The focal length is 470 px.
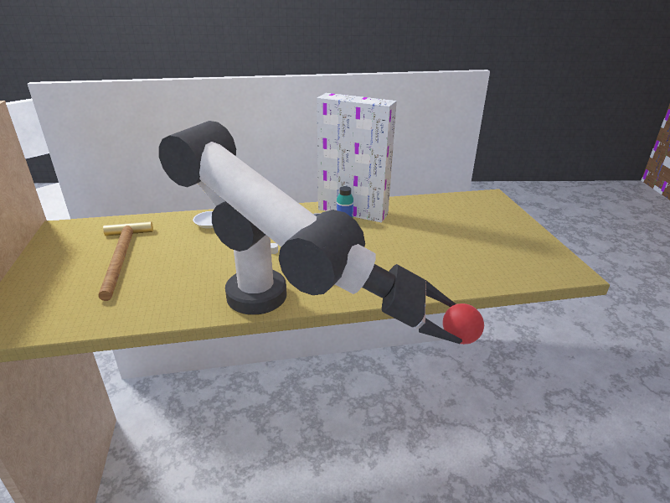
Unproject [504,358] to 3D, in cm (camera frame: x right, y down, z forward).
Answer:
(68.9, 43.4, 191.6)

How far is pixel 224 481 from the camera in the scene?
4.765 ft

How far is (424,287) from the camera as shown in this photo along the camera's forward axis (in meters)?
0.731

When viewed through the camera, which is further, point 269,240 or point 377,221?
point 377,221

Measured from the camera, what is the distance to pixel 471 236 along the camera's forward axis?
117.1 cm

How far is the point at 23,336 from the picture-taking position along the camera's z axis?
848 millimetres

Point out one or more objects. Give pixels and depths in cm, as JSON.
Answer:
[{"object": "box", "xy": [355, 152], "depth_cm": 116.3}, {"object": "bottle", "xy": [345, 200], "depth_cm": 119.3}, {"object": "hammer", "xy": [120, 252], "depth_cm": 104.7}]

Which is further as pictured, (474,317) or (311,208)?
(311,208)

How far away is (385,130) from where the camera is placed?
110.4 centimetres

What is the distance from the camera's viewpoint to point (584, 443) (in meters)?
1.578

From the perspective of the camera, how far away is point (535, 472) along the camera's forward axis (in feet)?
4.882

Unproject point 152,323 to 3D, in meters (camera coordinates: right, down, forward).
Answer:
(-0.341, 0.134, 0.882)

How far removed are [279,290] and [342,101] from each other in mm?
489

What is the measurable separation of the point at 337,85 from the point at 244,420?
1152 millimetres

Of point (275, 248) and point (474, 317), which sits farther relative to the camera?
point (275, 248)

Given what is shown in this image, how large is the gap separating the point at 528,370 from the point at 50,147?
181.8 cm

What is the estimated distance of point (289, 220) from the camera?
69.3 cm

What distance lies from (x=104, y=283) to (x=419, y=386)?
4.033ft
